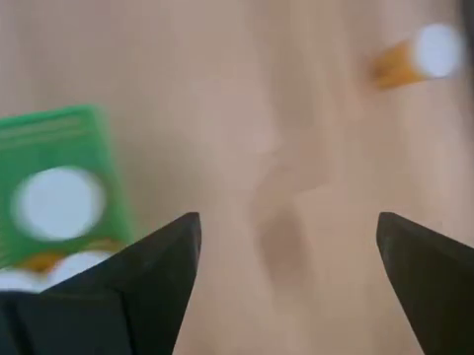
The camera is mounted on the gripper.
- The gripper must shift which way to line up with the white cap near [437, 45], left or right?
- Right for the white cap near [437, 45].
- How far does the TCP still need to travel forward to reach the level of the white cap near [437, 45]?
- Roughly 196 millimeters.
